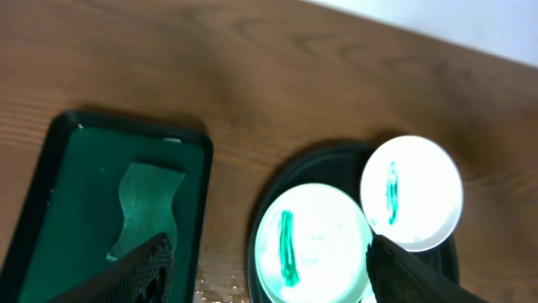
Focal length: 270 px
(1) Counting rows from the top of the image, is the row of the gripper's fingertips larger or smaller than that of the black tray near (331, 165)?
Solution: The row number is larger for the gripper's fingertips.
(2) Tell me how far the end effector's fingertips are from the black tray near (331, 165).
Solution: The fingertips are 0.369 metres from the black tray near (331, 165).
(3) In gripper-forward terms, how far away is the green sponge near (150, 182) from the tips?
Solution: Roughly 0.213 metres ahead of the tips.
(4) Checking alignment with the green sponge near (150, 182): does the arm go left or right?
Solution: Should be left.
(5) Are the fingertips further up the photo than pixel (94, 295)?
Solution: Yes.
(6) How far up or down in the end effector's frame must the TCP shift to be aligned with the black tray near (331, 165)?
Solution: The up/down offset of the black tray near (331, 165) from the tool axis, in the tool frame, is 0.146 metres down.
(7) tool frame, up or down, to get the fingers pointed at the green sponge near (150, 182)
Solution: In the gripper's own frame, the vertical direction toward the green sponge near (150, 182) is down.
